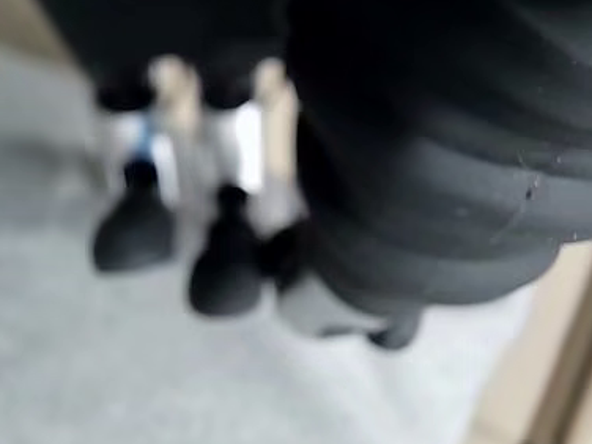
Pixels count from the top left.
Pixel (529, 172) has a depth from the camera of 6.9 cm.
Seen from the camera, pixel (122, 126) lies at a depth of 15.9 cm.
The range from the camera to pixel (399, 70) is 6.7 cm.
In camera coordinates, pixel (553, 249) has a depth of 8.0 cm.
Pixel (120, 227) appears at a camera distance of 15.0 cm.
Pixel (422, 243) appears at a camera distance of 7.7 cm.
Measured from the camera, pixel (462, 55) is 6.2 cm away.
